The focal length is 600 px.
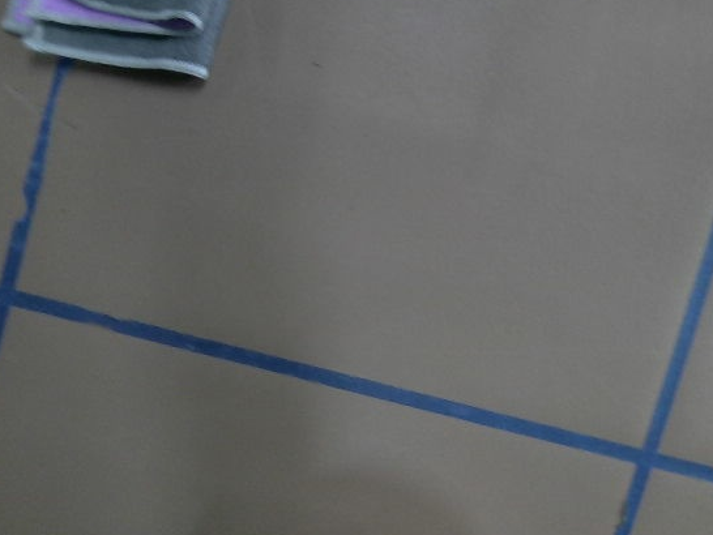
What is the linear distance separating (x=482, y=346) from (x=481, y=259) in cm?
5.4

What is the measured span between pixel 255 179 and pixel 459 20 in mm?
154

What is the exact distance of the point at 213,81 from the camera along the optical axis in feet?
1.15

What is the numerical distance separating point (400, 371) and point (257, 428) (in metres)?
0.09

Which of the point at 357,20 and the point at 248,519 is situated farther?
the point at 248,519

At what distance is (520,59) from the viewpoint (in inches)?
14.04

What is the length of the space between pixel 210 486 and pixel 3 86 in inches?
10.59

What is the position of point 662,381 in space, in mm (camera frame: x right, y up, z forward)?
(190, -71, 375)

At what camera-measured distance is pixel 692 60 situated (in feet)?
1.18

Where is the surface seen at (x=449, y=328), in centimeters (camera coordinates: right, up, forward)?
(5.7, -3.7, 37.0)

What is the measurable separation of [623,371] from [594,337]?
0.093 ft

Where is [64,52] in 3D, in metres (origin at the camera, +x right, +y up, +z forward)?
(-0.169, 0.125, 0.347)

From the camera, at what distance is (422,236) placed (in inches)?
14.35

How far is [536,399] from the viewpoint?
1.228 ft

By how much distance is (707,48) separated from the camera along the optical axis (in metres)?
0.36

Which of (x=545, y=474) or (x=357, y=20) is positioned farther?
(x=545, y=474)

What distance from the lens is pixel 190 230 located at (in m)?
0.36

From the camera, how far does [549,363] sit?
0.37 m

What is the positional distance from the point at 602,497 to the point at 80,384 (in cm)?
33.0

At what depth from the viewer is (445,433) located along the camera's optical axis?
14.75 inches
